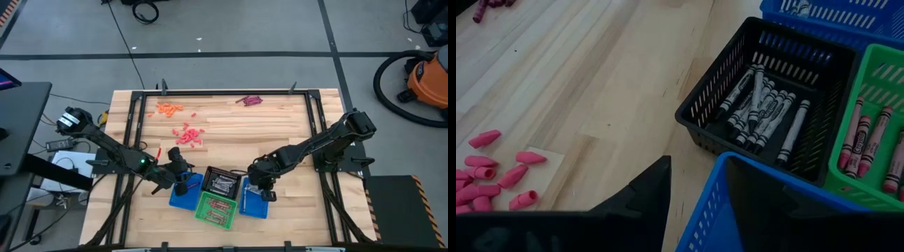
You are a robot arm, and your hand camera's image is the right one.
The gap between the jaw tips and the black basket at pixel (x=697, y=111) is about ninety-seven millimetres.
